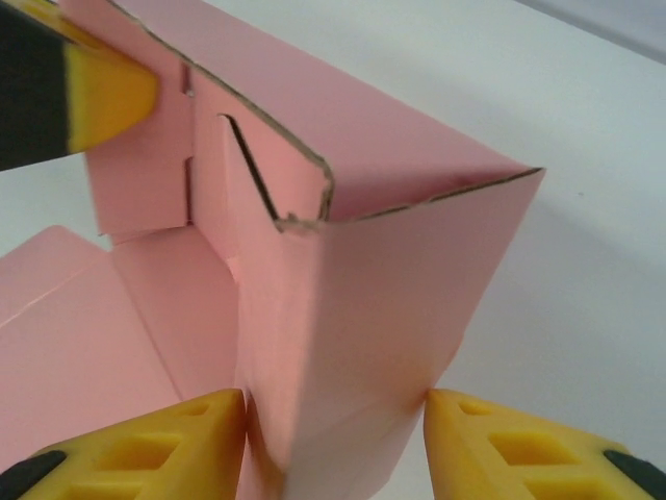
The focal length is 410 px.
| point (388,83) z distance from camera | 36 centimeters. |
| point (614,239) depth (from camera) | 27 centimeters. |
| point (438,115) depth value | 34 centimeters. |
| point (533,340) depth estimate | 24 centimeters. |
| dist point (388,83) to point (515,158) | 13 centimeters. |
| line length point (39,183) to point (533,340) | 39 centimeters. |
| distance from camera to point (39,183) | 33 centimeters. |
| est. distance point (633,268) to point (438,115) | 18 centimeters. |
